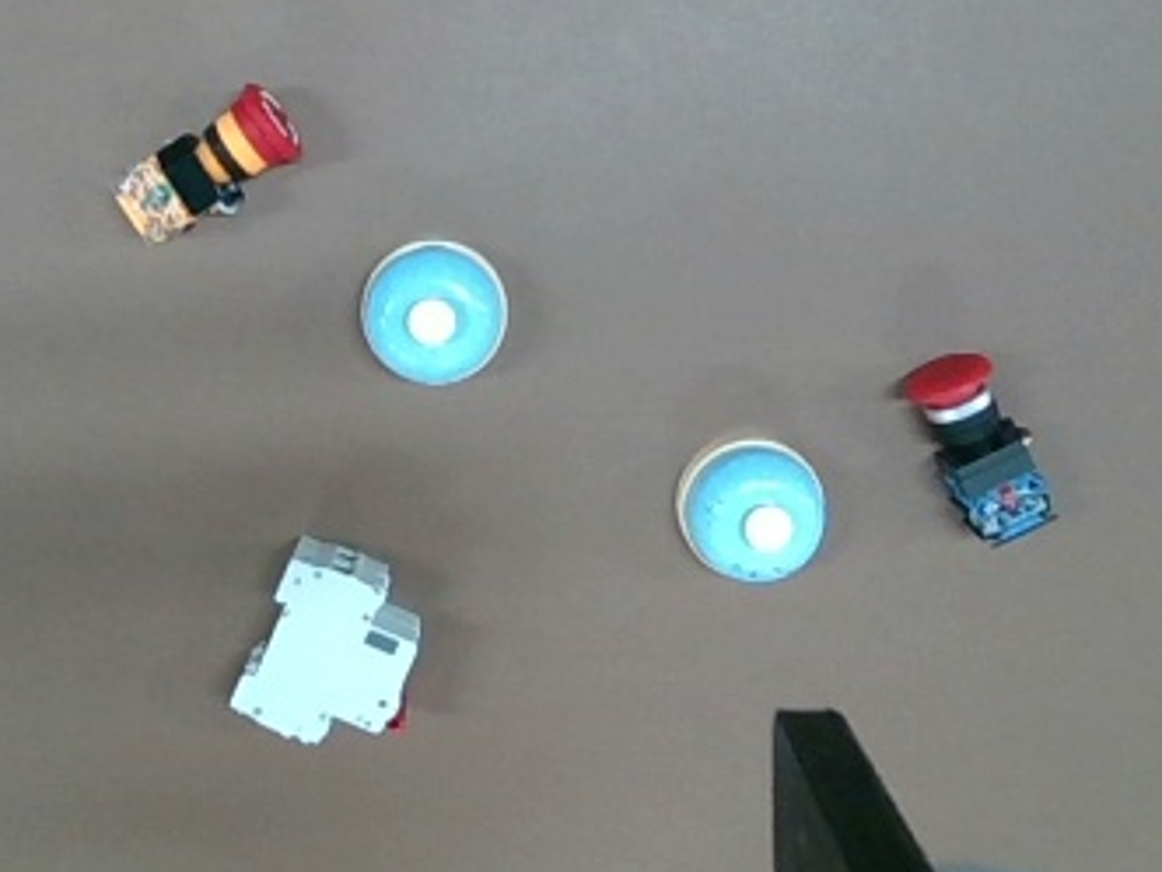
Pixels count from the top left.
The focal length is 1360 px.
Suppose the image is mirrored so that its left and right trade places. Is the white breaker then on the left or right side?
=> right
If the white breaker is the target, which direction of camera turn would worsen the aim, right or left?
=> right
